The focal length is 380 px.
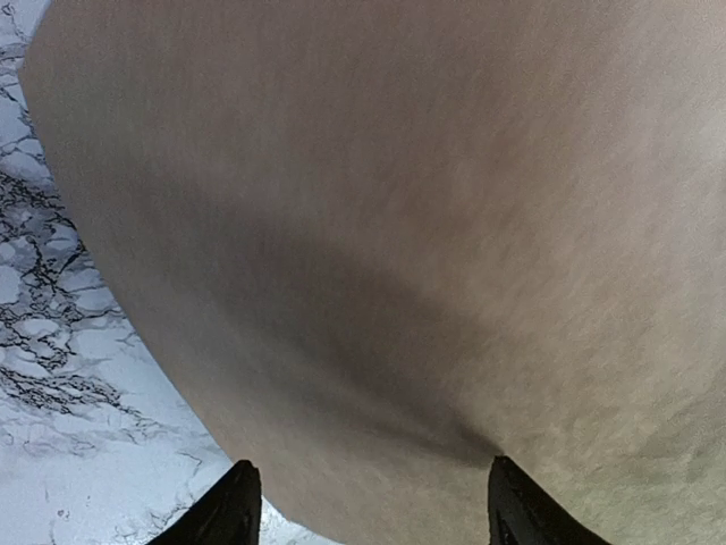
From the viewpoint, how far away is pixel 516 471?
82 millimetres

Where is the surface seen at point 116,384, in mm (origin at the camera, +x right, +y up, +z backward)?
(-141, -58, -176)

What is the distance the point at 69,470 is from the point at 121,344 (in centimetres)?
8.1

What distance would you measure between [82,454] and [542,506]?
219 mm

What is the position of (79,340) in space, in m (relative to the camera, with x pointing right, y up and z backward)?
(-0.159, -0.033, -0.166)

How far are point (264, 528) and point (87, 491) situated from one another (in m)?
0.12

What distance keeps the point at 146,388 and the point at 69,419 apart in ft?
0.17

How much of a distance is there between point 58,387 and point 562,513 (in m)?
0.23

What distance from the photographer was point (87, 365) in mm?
167

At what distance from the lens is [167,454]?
0.19 meters

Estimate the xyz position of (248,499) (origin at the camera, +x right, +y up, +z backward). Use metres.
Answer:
(-0.031, -0.056, -0.084)

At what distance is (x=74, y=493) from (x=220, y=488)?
16.2cm

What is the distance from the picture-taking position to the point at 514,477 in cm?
7.7

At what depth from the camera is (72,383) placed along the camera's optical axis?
0.16m

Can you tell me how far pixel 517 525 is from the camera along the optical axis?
0.07m

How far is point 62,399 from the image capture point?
0.505 ft

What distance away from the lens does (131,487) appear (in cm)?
16.8

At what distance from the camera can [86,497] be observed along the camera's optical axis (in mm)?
149
